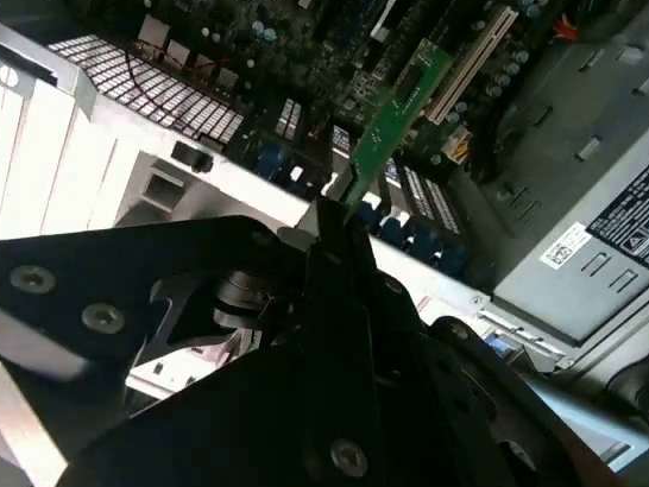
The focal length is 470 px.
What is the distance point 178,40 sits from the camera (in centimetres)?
32.1

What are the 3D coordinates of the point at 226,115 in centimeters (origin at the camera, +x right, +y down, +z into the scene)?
(-6.5, -8.5, 31.1)

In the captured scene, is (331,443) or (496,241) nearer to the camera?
(331,443)

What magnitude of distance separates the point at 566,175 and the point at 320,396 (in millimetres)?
229

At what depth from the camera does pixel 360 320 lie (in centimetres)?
9.9

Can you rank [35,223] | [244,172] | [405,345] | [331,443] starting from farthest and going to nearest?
1. [35,223]
2. [244,172]
3. [405,345]
4. [331,443]

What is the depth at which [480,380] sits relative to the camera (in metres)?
0.11

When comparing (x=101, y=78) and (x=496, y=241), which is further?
(x=496, y=241)

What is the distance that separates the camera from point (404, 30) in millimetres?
330

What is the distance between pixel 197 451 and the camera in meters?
0.06

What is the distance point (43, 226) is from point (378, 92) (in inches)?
13.22

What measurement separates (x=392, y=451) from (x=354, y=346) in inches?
0.78

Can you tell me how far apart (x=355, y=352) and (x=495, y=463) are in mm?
29

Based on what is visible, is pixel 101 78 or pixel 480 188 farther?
pixel 480 188

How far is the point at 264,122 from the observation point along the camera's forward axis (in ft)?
0.91

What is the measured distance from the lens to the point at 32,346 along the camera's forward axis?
6.7 centimetres

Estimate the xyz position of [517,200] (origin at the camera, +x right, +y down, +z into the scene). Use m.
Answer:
(0.114, -0.026, 0.284)

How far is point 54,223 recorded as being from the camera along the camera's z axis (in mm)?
437

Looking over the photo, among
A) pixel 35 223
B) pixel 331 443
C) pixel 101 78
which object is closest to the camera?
pixel 331 443

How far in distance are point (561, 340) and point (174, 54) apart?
302 millimetres

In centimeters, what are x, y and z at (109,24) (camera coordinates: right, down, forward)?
(-14.9, -15.3, 32.2)

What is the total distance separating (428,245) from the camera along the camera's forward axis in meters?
0.28

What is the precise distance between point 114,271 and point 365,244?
83mm
